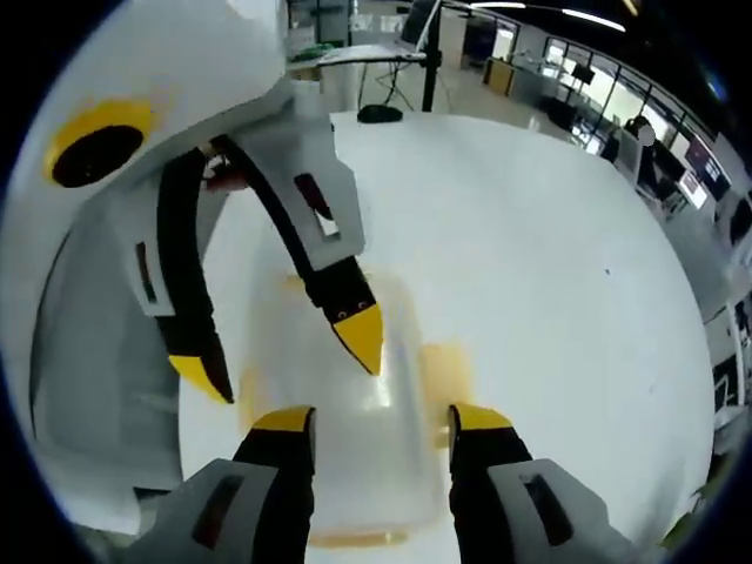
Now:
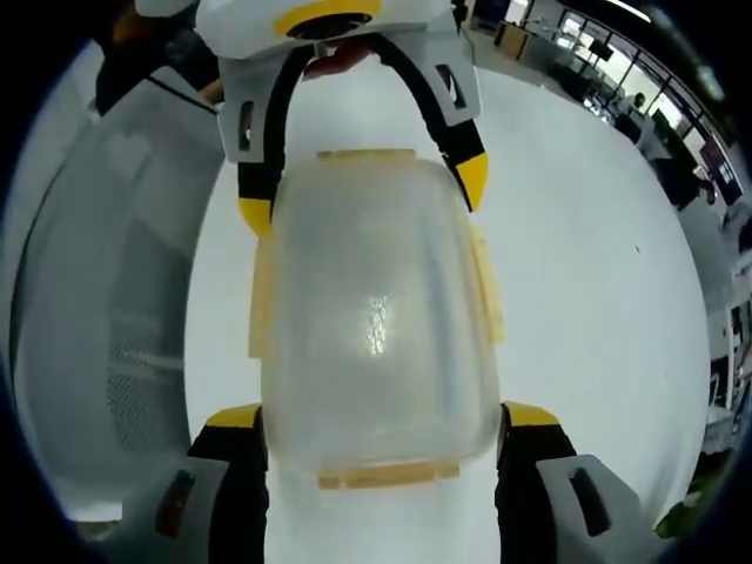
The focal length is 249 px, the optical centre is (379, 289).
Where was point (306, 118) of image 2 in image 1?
hidden
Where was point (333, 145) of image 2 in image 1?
hidden
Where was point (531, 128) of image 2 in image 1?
[493, 170]
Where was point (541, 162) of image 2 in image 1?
[497, 203]
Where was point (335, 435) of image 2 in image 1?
hidden
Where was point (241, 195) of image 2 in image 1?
moved
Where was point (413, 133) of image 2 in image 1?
[373, 192]
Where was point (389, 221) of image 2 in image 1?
hidden
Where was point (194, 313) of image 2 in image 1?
hidden
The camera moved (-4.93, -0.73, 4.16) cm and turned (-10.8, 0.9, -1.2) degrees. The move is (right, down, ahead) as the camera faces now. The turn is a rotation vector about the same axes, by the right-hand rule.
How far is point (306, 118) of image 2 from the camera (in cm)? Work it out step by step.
Match in image 1: hidden, so can't triangulate
Depth ≈ 25.8 cm
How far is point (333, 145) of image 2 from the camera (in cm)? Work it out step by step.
Match in image 1: hidden, so can't triangulate
Depth ≈ 23.9 cm
